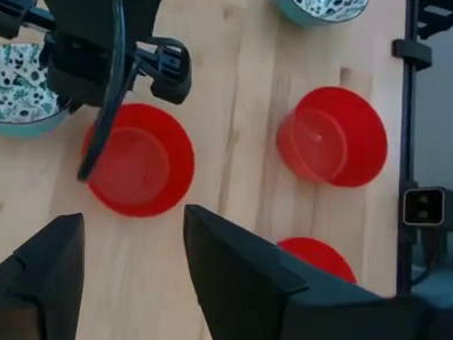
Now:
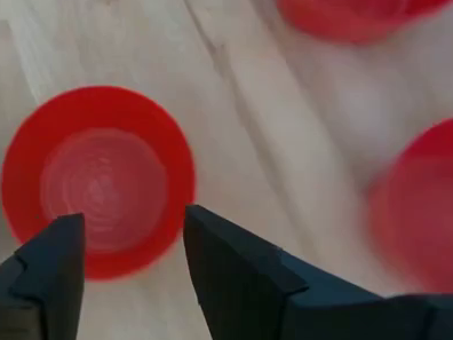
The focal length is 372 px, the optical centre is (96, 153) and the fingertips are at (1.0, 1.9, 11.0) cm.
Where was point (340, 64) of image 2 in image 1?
[286, 181]
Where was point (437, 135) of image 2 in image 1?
[304, 244]
